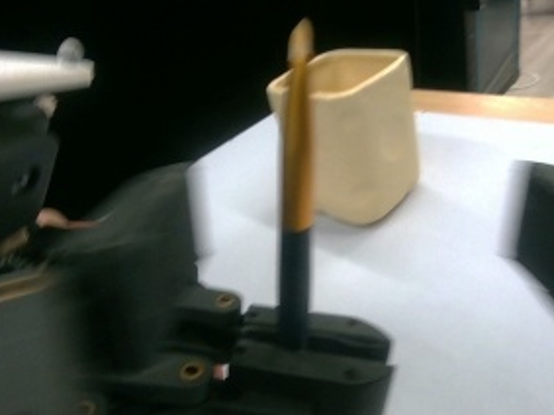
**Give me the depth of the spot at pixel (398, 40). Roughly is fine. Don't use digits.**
one hundred thirty centimetres

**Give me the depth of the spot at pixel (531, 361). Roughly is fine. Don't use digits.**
twenty centimetres

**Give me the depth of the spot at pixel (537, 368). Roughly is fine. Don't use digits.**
twenty centimetres

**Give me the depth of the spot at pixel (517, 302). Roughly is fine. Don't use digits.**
twenty-three centimetres

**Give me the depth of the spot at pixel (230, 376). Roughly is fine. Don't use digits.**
ten centimetres

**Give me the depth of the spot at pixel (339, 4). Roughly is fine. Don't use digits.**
one hundred nineteen centimetres

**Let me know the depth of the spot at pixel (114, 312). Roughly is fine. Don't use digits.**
eight centimetres

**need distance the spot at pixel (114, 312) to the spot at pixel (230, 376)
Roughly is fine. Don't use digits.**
three centimetres

